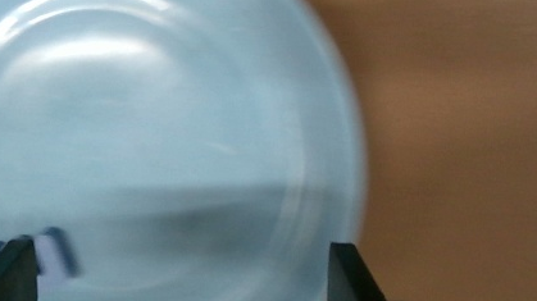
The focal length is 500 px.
What planar move lines the claw up with the blue plate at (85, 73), no forward motion? [mm] Return JSON. Positive means left and up.
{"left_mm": 40, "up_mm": 63}
What's the depth of the blue plate in this frame? [mm] Return JSON.
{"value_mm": 197}
